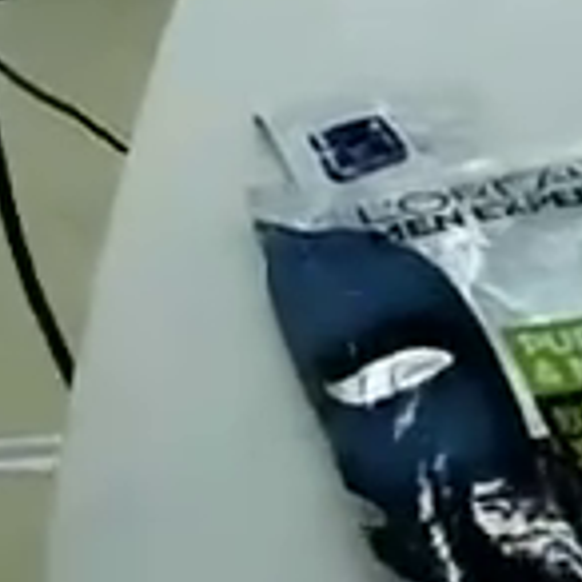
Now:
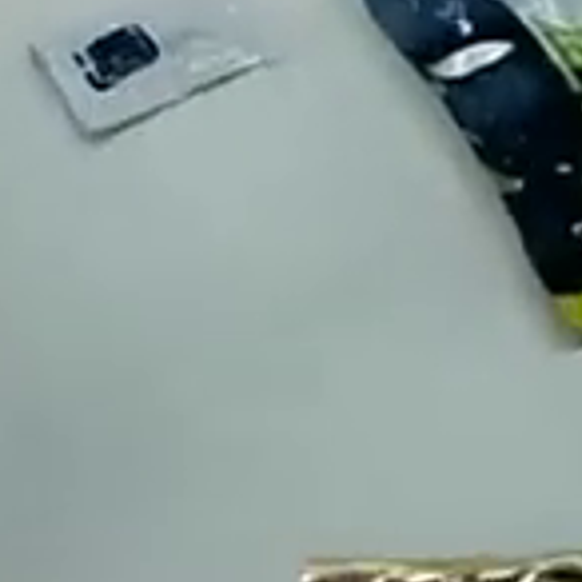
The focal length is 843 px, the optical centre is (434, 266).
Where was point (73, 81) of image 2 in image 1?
[306, 166]
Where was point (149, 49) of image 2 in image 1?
[397, 147]
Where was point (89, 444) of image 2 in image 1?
out of view
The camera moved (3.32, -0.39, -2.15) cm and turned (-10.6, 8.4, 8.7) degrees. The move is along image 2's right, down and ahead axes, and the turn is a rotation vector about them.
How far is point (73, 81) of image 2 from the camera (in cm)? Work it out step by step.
Match in image 1: (306, 166)
Lens distortion: too large to triangulate
Depth by eye ≈ 22.7 cm
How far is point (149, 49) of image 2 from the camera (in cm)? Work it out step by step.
Match in image 1: (397, 147)
Lens distortion: too large to triangulate
Depth by eye ≈ 23.6 cm
